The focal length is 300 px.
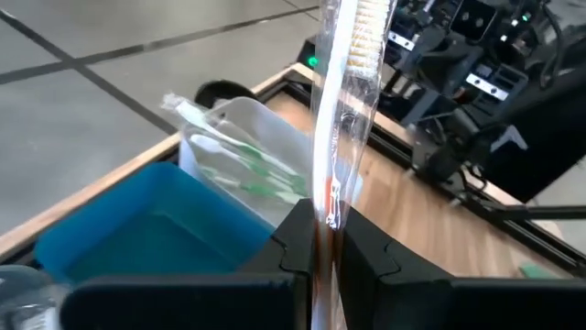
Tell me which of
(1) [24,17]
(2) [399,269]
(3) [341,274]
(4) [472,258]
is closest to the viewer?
(2) [399,269]

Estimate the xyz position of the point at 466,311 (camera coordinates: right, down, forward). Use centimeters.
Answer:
(2.1, 1.7, 3.5)

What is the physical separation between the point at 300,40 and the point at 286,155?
3.461 m

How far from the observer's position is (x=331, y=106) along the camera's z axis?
0.319 feet

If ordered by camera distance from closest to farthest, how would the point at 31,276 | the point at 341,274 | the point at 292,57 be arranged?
the point at 341,274, the point at 31,276, the point at 292,57

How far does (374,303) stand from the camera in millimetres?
60

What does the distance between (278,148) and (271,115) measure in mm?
47

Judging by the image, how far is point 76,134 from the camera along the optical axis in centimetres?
136.2

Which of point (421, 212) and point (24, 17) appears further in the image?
point (24, 17)

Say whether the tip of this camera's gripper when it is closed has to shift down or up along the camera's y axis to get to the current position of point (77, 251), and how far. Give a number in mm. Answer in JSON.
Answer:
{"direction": "down", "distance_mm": 48}

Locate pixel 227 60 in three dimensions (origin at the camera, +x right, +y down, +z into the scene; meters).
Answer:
(-0.560, -0.888, 2.470)

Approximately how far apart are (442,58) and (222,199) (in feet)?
0.975

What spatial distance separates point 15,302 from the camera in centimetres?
16.8

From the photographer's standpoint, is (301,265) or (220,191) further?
(220,191)

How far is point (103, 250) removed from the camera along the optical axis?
0.262 meters

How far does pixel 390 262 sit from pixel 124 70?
2178mm

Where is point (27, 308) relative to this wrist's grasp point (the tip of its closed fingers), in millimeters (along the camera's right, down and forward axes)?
(-166, 63, 62)

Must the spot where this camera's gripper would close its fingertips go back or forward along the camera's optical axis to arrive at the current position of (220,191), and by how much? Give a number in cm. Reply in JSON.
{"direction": "forward", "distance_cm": 19.0}

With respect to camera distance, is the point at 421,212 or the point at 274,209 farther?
the point at 421,212

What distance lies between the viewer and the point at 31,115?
1.335 meters

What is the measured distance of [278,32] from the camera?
11.256 ft

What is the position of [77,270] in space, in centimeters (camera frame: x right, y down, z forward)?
(-17.9, 8.5, 24.1)

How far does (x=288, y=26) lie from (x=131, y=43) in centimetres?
219.7

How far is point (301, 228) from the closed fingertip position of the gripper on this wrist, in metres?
0.031

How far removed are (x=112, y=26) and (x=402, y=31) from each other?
2.437 m

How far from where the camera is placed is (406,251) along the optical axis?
0.067 m

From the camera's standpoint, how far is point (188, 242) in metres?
0.308
